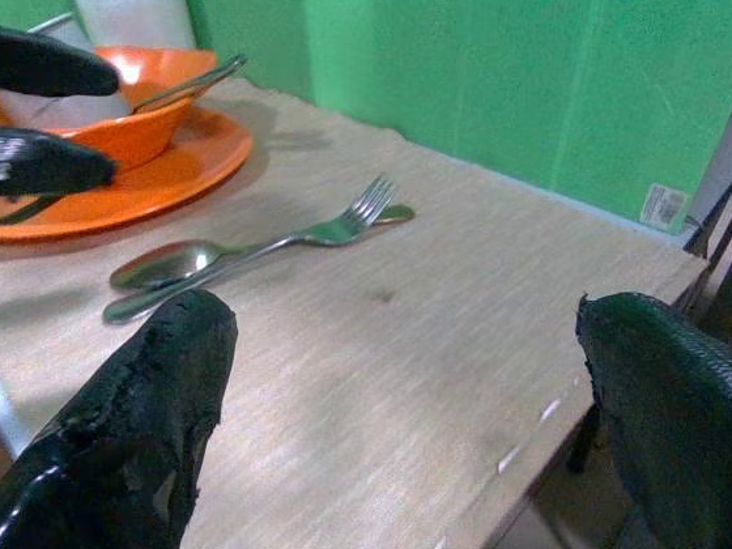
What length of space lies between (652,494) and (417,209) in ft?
0.97

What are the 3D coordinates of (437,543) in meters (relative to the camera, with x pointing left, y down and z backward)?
(-0.026, 0.098, -0.194)

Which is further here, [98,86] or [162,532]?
[98,86]

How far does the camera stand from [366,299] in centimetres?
29.5

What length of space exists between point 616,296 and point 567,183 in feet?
0.97

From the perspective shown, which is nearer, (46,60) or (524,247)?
(46,60)

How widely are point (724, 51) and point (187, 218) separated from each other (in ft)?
1.08

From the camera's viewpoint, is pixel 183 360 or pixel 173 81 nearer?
pixel 183 360

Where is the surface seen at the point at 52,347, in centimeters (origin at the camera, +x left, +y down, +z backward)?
(16.4, 3.8, -27.9)

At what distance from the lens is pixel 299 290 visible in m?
0.30

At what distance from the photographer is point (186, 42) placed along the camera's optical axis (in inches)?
22.59

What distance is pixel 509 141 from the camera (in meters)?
0.38

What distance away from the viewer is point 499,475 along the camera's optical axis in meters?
0.21

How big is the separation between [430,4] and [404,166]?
11.5 cm

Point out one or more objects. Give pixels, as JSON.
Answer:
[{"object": "orange bowl", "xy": [123, 113]}]

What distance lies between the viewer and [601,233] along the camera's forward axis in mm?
330

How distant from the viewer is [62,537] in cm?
5.5

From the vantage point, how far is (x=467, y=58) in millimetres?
368
